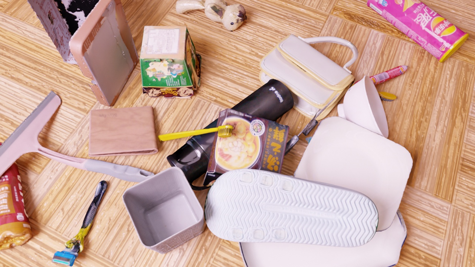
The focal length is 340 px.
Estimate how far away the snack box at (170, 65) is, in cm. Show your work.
Edges: (170, 26), (170, 97)
Actual size across the line of sight ≈ 13.6 cm
Size in pixels = 97 − 26 = 71 px
Distance = focal length × actual size ÷ size in pixels = 340 × 13.6 ÷ 71 = 65.1 cm
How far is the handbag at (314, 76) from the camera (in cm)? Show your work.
Edges: (349, 41), (295, 109)
Actual size across the line of sight ≈ 17.0 cm
Size in pixels = √((349 − 295)² + (109 − 41)²) = 87 px
Distance = focal length × actual size ÷ size in pixels = 340 × 17.0 ÷ 87 = 66.4 cm
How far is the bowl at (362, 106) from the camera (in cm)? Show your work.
Edges: (337, 106), (388, 130)
Actual size across the line of sight ≈ 10.3 cm
Size in pixels = √((388 − 337)² + (130 − 106)²) = 56 px
Distance = focal length × actual size ÷ size in pixels = 340 × 10.3 ÷ 56 = 62.5 cm
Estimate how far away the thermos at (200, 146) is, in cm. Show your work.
Edges: (186, 177), (284, 85)
Actual size across the line of sight ≈ 24.0 cm
Size in pixels = √((284 − 186)² + (177 − 85)²) = 134 px
Distance = focal length × actual size ÷ size in pixels = 340 × 24.0 ÷ 134 = 60.9 cm
